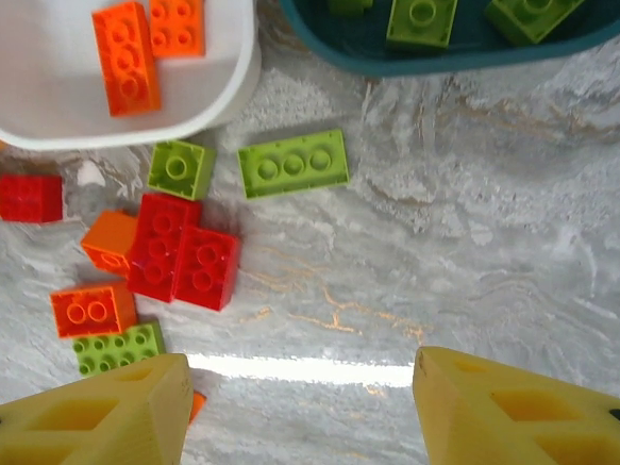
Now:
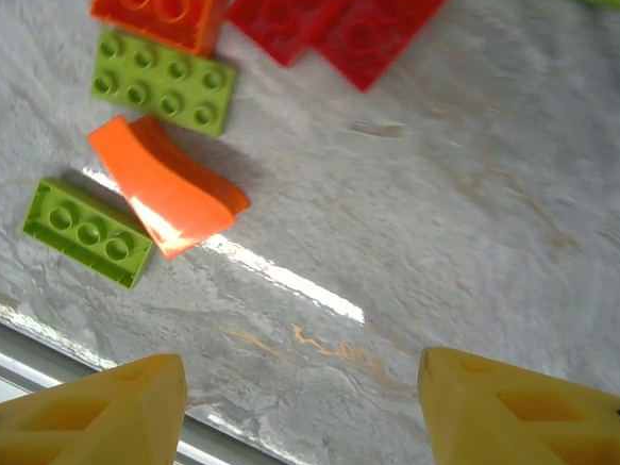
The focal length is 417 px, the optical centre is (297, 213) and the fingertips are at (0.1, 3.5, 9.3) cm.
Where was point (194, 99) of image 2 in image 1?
[137, 352]
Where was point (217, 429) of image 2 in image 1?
out of view
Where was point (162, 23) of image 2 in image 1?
[98, 323]
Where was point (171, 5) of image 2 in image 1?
[98, 311]
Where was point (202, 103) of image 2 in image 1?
[143, 353]
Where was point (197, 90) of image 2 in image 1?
[137, 346]
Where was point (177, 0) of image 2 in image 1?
[99, 307]
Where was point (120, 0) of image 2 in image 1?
[71, 320]
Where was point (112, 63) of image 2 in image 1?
[84, 354]
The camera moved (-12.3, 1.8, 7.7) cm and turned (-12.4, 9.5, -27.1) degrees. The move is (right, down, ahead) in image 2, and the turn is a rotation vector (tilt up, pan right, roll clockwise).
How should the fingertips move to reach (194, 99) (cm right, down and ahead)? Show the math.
Same point in image 1: (137, 352)
Lens distortion: small
Without the rotation = (137, 352) rotated by (12.4, -9.5, 27.1) degrees = (31, 159)
Shift in x = 31 - 194 = -163 px
Pixels from centre = 31 - 297 = -266 px
Depth = (focal length * move right - pixels from centre * move ahead) / shift = (417 * (-12.3) - (-266) * 7.7) / (-163) = (-5129.1 - (-2048.2)) / (-163) = -3080.9 / (-163) = 18.9 cm
Right of the camera = (x - centre x) * depth / focal length = (194 - 297) * 18.9 / 417 = -4.7 cm
Down from the camera = (y - centre y) * depth / focal length = (99 - 213) * 18.9 / 417 = -5.2 cm
From the fingertips = (right, down, depth) - fingertips = (-4.7, -5.2, 18.9) - (0.1, 3.5, 9.3) = (-4.8, -8.7, 9.6) cm
Between the fingers? no
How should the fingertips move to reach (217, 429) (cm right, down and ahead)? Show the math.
Same point in image 1: out of view, so can't triangulate
Depth ≈ 24.7 cm
Right of the camera = (x - centre x) * depth / focal length = (217 - 297) * 24.7 / 417 = -4.7 cm
Down from the camera = (y - centre y) * depth / focal length = (429 - 213) * 24.7 / 417 = 12.8 cm
From the fingertips = (right, down, depth) - fingertips = (-4.7, 12.8, 24.7) - (0.1, 3.5, 9.3) = (-4.8, 9.3, 15.4) cm
Between the fingers? no
